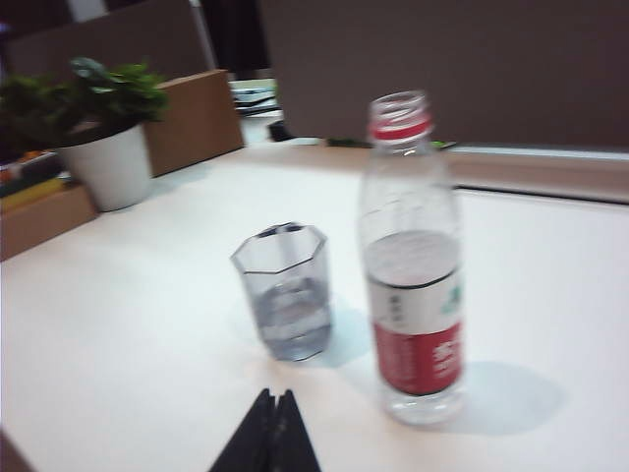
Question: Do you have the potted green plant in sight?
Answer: Yes

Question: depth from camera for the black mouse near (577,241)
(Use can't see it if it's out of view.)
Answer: can't see it

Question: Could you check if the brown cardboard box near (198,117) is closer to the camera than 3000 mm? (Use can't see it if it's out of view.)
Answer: Yes

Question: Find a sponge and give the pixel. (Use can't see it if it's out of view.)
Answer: can't see it

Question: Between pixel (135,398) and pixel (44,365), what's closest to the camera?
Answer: Pixel (135,398).

